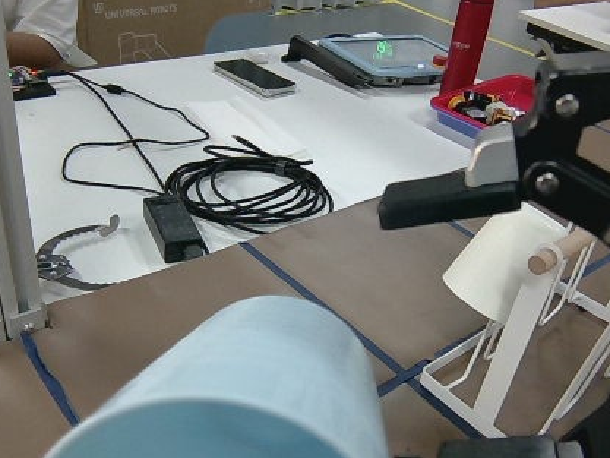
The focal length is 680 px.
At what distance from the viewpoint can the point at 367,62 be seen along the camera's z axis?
4.573 ft

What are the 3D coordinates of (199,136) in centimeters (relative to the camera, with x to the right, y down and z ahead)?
(-16.5, -14.5, 109.0)

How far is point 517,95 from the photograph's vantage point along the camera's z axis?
54.71 inches

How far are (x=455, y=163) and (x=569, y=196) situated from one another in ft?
3.24

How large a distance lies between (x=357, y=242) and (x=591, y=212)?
588mm

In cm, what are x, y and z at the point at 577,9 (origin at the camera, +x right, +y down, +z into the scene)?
(91.1, -73.5, 225.2)

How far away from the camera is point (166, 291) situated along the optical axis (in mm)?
637

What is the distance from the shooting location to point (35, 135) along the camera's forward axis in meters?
1.03

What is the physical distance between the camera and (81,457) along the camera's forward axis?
0.470 feet

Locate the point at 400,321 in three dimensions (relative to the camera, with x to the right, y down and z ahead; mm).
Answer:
(90, 88, 639)

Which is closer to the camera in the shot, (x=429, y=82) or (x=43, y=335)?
(x=43, y=335)

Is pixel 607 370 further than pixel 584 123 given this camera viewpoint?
Yes

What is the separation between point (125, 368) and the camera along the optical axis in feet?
1.80

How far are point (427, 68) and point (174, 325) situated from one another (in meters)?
0.99

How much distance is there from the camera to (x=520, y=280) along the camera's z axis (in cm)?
49.6

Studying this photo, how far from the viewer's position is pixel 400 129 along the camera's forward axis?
1213mm

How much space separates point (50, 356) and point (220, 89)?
79.5 centimetres

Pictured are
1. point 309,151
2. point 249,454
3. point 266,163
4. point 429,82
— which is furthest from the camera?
point 429,82

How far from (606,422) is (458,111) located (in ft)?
3.57

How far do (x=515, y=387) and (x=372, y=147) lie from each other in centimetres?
62.4

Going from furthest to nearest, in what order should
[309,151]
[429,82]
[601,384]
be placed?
[429,82] → [309,151] → [601,384]

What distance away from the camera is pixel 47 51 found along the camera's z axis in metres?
1.46

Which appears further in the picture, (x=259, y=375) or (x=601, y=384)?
(x=601, y=384)
